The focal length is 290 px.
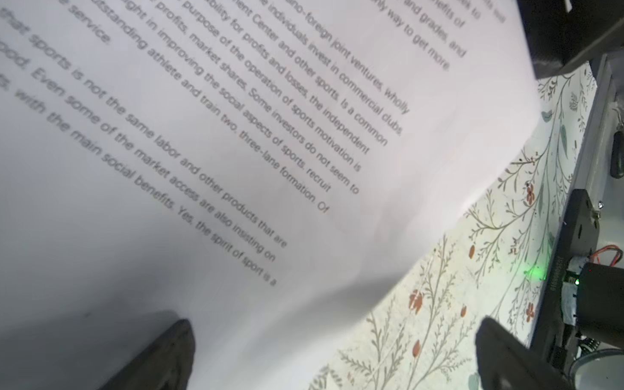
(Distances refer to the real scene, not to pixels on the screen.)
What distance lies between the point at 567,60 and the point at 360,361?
0.517 feet

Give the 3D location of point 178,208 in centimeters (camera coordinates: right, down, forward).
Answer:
(-4.4, 0.4, 10.0)

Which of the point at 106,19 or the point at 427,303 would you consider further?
the point at 427,303

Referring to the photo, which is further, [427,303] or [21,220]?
[427,303]

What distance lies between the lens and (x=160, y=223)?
3.84 inches

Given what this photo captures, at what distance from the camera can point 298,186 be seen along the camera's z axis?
0.370ft

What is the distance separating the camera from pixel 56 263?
3.41 inches

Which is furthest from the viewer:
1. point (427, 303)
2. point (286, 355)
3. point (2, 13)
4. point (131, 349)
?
point (427, 303)

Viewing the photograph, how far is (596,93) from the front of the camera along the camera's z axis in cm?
32.6

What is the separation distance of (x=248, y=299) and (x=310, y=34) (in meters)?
0.095

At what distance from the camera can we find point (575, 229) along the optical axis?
0.868 ft

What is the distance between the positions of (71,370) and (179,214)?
0.156 ft

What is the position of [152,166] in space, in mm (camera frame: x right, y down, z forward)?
(-50, -9, 95)

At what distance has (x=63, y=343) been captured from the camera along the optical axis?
8.9 cm

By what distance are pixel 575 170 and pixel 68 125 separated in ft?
1.332

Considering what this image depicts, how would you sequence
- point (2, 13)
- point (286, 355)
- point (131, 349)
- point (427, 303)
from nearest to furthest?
point (2, 13), point (131, 349), point (286, 355), point (427, 303)

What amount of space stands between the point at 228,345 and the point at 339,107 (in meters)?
0.092

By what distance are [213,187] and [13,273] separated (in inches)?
2.07

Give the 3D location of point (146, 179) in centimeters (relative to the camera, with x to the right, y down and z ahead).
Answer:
(-5.2, -0.5, 9.5)

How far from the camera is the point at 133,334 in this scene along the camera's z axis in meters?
0.097

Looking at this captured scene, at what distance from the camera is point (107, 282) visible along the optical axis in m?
0.092

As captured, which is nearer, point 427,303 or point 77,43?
point 77,43

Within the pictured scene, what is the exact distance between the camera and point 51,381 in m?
0.088
